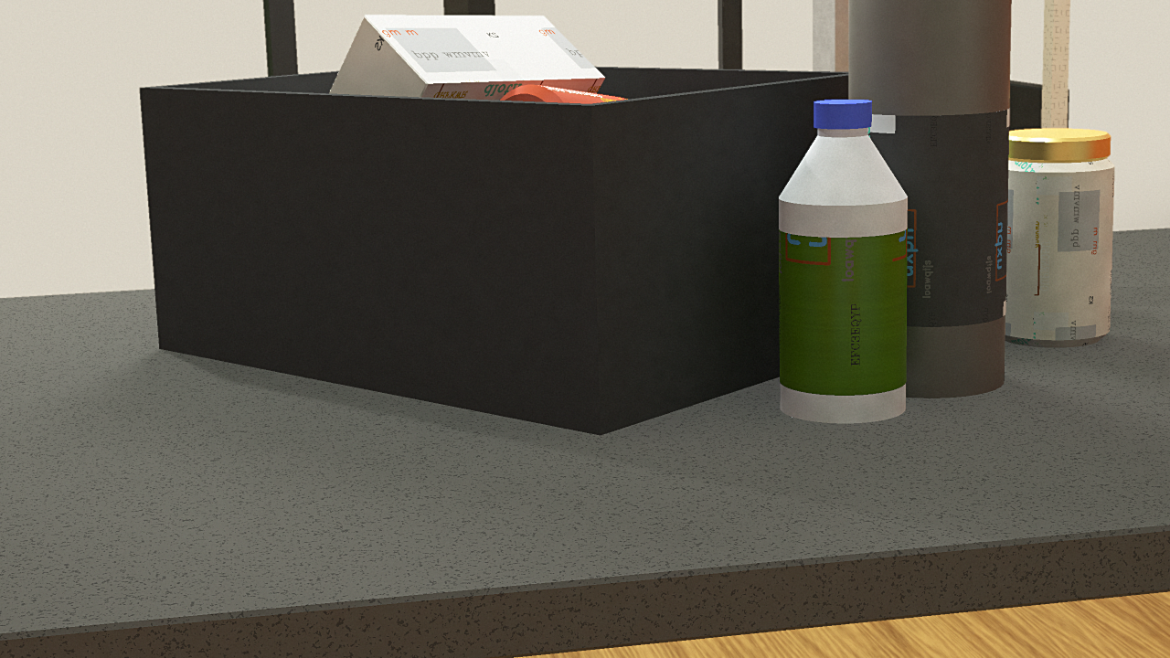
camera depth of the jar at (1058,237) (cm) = 108.6
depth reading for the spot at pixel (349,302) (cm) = 104.4
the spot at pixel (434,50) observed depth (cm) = 107.7
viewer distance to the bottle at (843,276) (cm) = 92.5
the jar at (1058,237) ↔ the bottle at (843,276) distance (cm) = 22.4
